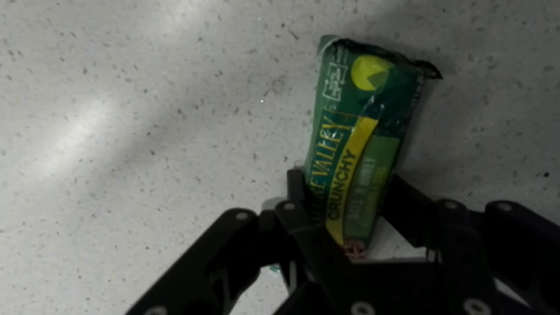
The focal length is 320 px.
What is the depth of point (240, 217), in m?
0.116
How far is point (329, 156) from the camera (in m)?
0.136
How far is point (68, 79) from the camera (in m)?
0.167
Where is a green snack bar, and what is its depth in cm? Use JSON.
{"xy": [357, 145], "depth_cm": 13.2}
